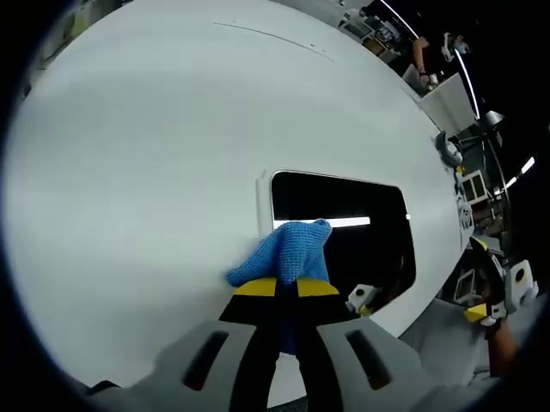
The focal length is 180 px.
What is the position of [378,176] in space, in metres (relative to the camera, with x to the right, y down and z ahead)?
(0.143, -0.042, 0.243)

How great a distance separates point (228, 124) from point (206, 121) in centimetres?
2.2

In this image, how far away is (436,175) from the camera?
17.17 inches

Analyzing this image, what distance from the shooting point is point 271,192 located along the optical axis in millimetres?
157

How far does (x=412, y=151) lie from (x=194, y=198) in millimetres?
481

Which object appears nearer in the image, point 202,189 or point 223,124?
point 202,189

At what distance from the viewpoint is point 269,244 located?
12.7 centimetres

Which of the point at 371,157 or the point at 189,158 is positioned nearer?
the point at 189,158

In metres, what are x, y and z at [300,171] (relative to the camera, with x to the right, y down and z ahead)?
(0.018, -0.033, 0.178)

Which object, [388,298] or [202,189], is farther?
[388,298]

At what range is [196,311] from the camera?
10.7cm

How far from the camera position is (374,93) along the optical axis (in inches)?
15.24

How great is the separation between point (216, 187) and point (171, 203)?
0.039 metres

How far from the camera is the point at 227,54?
0.667 ft

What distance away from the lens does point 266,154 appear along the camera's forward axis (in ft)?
0.558

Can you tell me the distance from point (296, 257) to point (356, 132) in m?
0.230

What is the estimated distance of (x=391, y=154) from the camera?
292mm

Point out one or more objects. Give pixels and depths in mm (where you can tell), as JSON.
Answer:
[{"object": "blue cleaning cloth", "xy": [288, 251], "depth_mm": 118}, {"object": "mirror", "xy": [344, 227]}]
